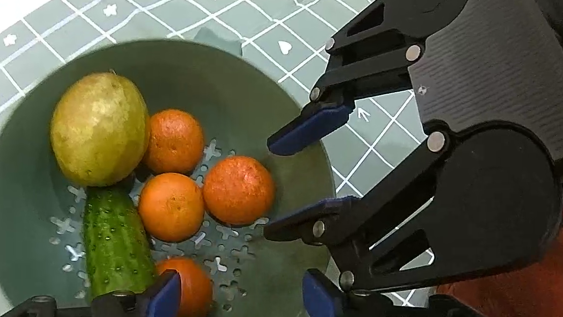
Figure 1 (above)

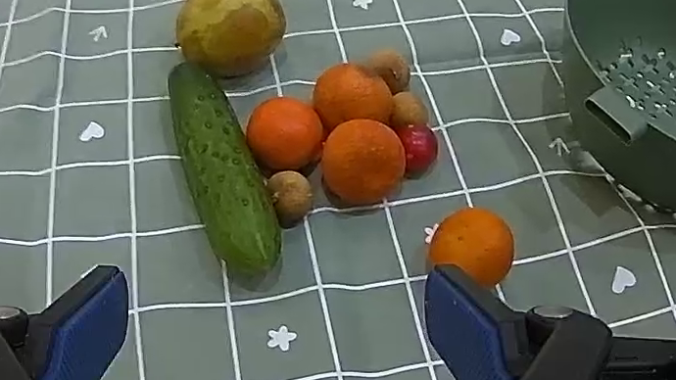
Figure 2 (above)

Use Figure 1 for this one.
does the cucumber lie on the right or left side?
left
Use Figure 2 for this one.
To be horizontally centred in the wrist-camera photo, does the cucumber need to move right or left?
right
